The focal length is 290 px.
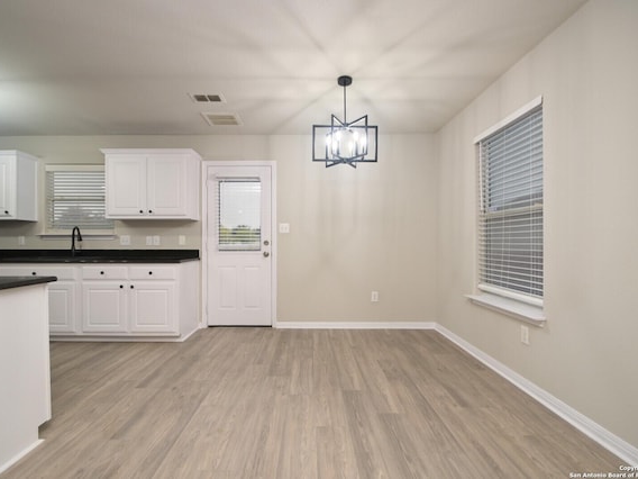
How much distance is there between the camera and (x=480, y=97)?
9.42 ft

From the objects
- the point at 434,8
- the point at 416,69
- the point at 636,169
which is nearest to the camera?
the point at 636,169

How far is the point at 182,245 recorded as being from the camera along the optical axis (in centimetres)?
376

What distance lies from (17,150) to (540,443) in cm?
591

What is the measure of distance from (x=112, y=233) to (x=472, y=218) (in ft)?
14.2

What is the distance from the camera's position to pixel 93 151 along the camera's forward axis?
3729 mm

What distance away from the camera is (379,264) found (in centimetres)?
384

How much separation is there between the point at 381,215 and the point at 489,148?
1401mm

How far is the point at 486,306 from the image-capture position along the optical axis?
2.66m

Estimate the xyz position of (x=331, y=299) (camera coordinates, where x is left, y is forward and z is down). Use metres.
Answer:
(-0.16, 3.80, 0.79)

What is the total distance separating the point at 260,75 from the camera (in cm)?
246

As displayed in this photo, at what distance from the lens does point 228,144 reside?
3.80 metres

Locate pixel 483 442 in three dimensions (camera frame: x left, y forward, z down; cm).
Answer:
(-89, 162, 111)

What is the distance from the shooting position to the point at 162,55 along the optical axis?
2180 millimetres

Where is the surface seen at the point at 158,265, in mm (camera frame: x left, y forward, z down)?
(1787, 3164, 294)

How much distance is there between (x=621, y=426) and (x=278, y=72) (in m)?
3.15

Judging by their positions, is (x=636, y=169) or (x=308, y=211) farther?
(x=308, y=211)

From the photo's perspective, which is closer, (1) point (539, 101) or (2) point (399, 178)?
(1) point (539, 101)

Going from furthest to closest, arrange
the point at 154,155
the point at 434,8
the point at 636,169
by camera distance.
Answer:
the point at 154,155 → the point at 434,8 → the point at 636,169

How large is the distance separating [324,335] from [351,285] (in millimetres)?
740

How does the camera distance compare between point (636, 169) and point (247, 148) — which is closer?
point (636, 169)

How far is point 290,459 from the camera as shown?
1.46m

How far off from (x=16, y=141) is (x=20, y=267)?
6.13ft
